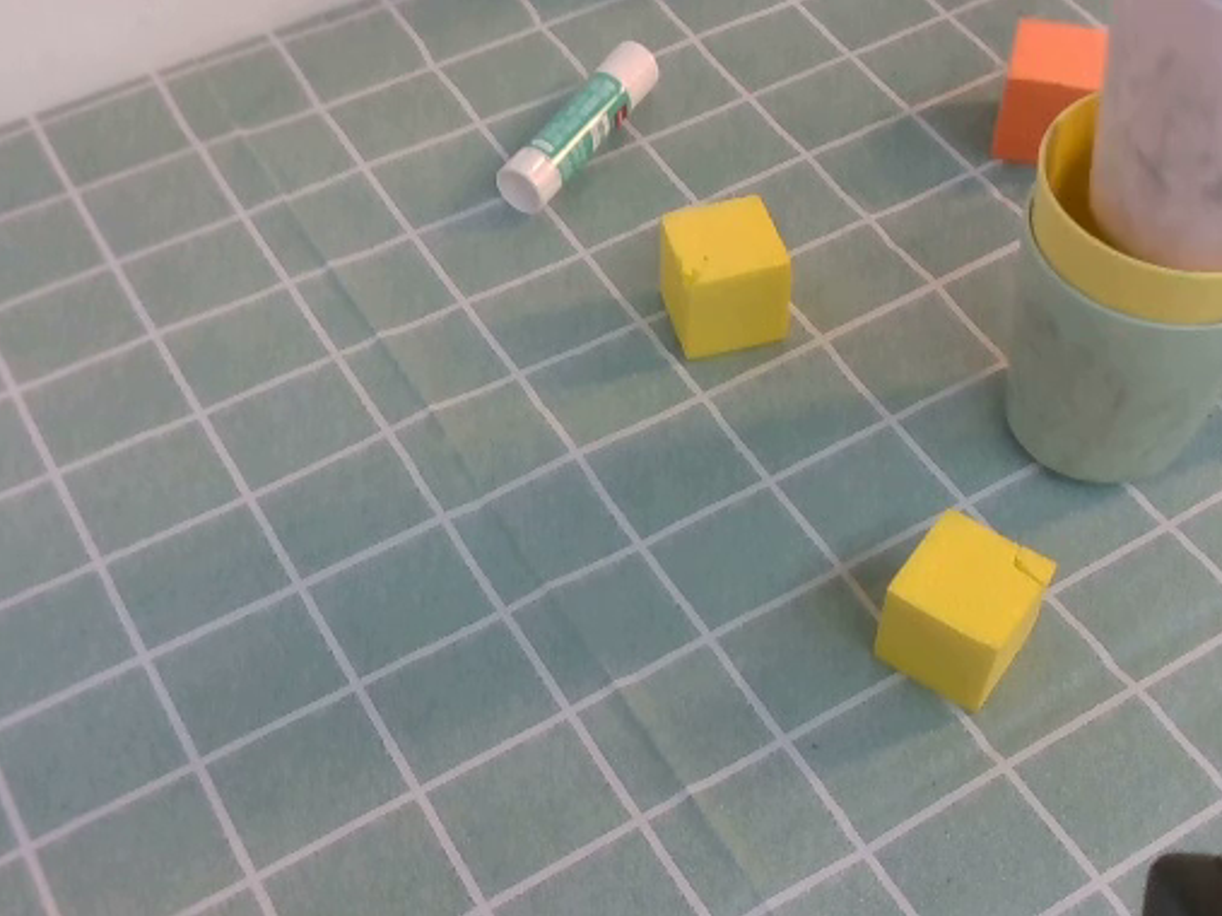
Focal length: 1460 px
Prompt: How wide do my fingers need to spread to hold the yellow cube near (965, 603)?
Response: 3.9 centimeters

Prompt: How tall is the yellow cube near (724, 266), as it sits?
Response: 3.8 centimeters

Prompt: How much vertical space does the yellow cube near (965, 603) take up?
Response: 3.6 centimeters

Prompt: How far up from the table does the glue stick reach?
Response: 2.0 centimeters

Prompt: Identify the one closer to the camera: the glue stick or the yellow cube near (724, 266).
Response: the yellow cube

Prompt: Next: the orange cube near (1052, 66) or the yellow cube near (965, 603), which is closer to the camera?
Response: the yellow cube

